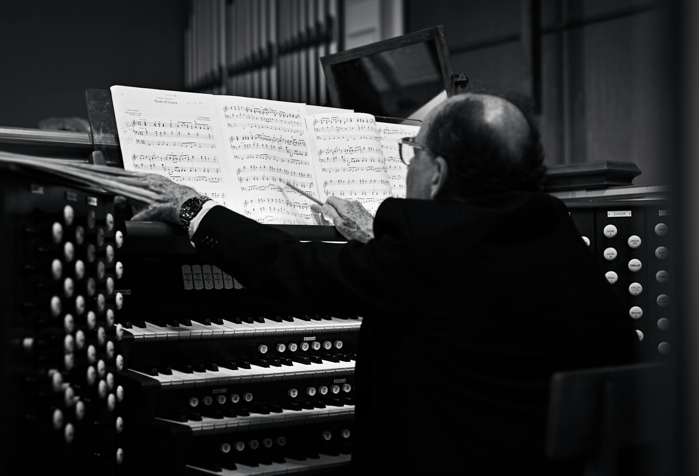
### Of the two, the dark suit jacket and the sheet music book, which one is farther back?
sheet music book

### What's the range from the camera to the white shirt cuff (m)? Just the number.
2.31

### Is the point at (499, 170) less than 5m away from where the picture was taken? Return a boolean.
True

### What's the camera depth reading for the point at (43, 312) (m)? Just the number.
2.03

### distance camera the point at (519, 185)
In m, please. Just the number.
2.20

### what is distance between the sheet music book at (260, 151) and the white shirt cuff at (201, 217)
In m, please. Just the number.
0.52

